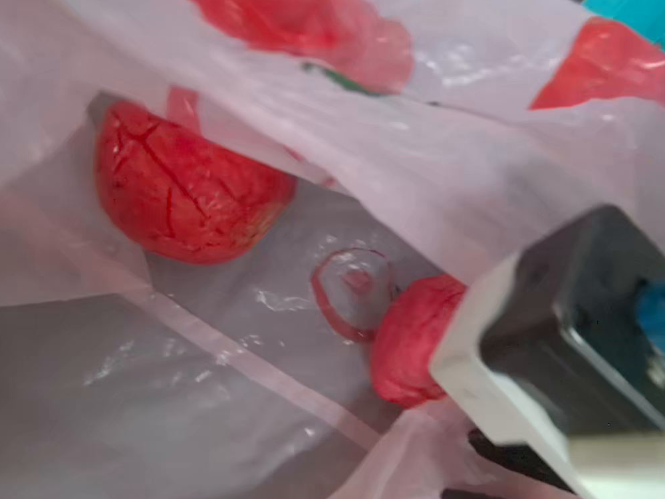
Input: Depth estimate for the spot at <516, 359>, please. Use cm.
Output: 7.1 cm
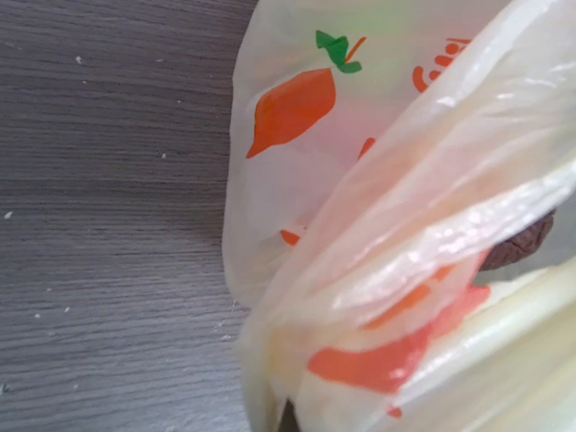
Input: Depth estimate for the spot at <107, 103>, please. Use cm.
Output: 21.2 cm
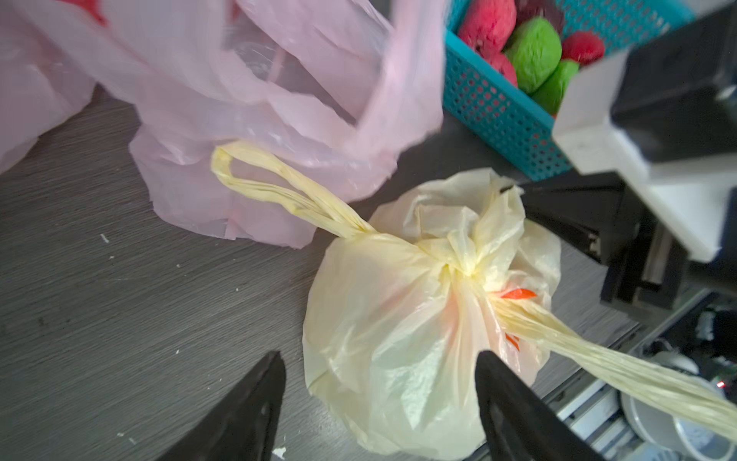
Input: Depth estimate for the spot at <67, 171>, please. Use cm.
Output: 23.9 cm
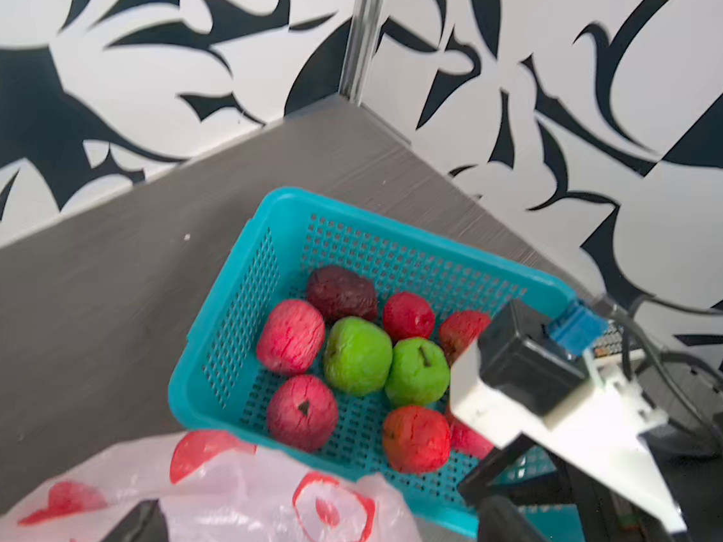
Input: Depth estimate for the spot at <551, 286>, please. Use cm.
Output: 47.2 cm
